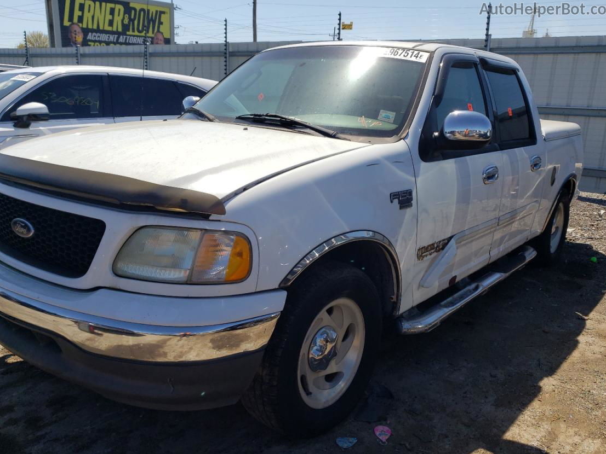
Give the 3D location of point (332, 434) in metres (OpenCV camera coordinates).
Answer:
(0.15, 1.04, 2.66)

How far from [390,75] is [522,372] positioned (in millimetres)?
2061

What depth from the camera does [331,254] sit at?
8.31ft

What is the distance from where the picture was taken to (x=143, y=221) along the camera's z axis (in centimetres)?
201

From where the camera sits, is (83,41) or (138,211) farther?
(83,41)

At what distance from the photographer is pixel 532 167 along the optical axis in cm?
418

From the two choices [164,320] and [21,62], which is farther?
[21,62]

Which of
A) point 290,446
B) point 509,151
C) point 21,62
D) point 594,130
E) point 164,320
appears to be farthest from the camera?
point 21,62

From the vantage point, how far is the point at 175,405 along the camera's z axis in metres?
2.06

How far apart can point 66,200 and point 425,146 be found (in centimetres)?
184

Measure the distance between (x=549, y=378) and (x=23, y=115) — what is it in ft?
16.4

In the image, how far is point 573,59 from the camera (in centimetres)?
1045

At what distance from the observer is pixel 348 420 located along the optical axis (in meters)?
2.78

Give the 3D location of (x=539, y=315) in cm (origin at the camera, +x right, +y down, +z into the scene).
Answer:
(196, 73, 441)

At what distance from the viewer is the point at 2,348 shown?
3.40 m

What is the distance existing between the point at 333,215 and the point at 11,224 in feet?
4.72

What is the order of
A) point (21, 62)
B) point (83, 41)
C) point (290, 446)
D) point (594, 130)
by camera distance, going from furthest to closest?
point (83, 41)
point (21, 62)
point (594, 130)
point (290, 446)

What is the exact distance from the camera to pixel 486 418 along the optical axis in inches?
114

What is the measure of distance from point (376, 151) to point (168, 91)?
4387mm

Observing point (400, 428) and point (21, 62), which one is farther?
point (21, 62)

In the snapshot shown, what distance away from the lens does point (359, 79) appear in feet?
10.3

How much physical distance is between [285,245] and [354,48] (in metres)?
1.79

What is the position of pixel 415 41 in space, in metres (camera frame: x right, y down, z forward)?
(0.74, -1.22, 3.51)
